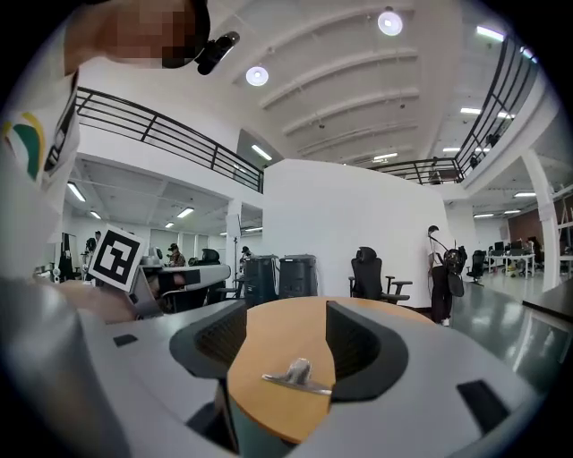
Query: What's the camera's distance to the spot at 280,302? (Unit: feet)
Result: 3.0
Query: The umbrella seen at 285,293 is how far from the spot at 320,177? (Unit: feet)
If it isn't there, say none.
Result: none
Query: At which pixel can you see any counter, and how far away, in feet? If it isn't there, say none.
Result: 269,349, 1.3 feet
